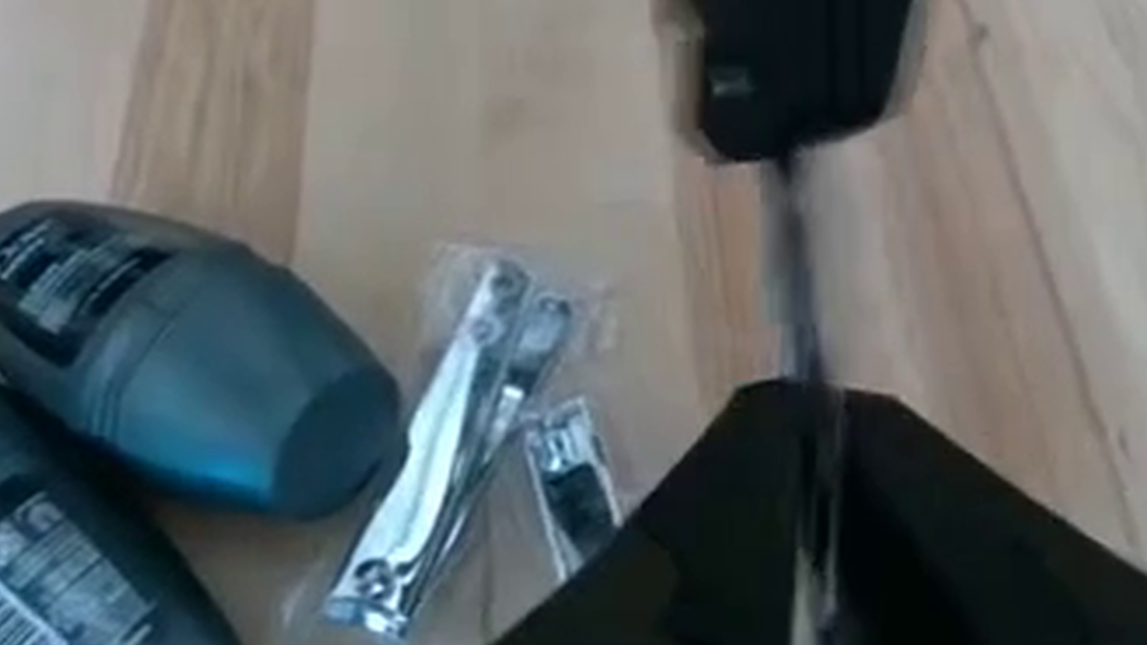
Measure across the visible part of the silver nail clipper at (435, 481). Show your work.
Real size: about 7.8 cm
Edges: (363, 627), (536, 281)
Size in pixels = sqrt((536 - 363)^2 + (627 - 281)^2) = 387 px
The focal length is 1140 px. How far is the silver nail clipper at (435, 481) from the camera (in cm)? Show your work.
Distance from the camera = focal length * real size / size in pixels = 1140 * 7.8 / 387 = 23.0 cm
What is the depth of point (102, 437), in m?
0.200
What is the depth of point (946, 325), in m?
0.238
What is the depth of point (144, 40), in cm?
29.5
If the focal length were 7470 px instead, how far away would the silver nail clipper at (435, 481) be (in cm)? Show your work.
Distance from the camera = focal length * real size / size in pixels = 7470 * 7.8 / 387 = 150.6 cm
